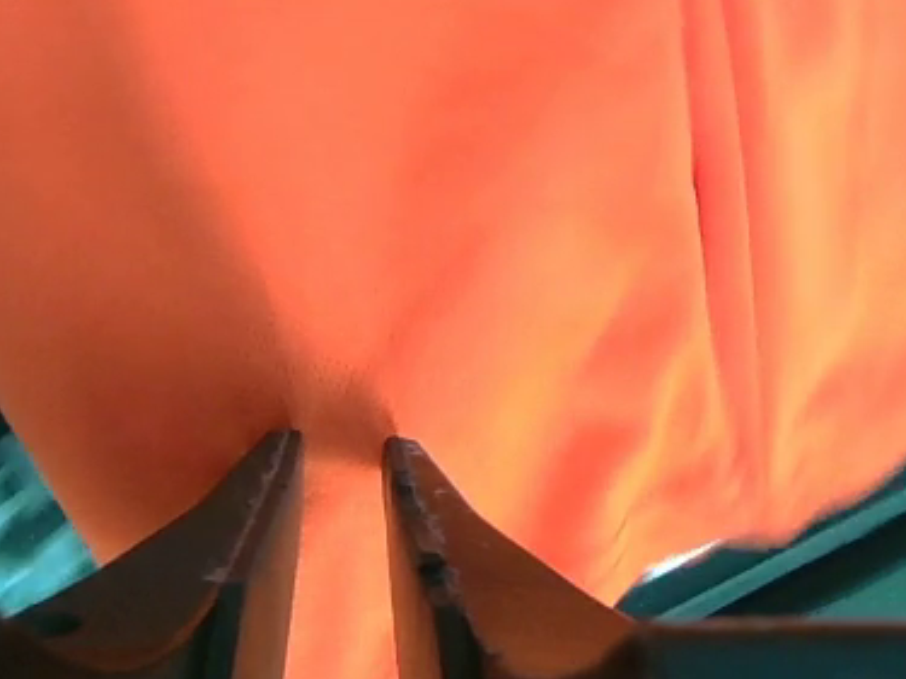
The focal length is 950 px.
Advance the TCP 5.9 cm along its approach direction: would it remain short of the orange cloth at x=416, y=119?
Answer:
no
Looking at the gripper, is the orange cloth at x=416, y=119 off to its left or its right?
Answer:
Easy: right.
